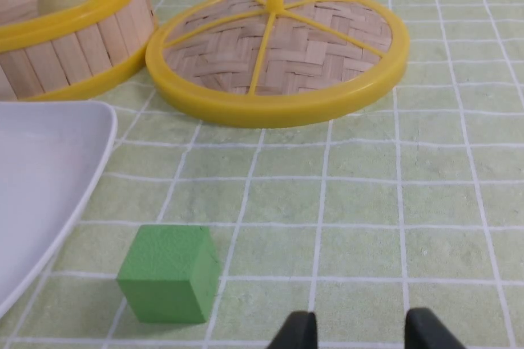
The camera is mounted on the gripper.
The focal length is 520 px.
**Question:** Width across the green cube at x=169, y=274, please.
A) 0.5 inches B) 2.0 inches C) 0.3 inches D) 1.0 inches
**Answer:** B) 2.0 inches

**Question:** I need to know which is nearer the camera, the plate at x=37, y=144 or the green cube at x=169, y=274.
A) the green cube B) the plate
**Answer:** A) the green cube

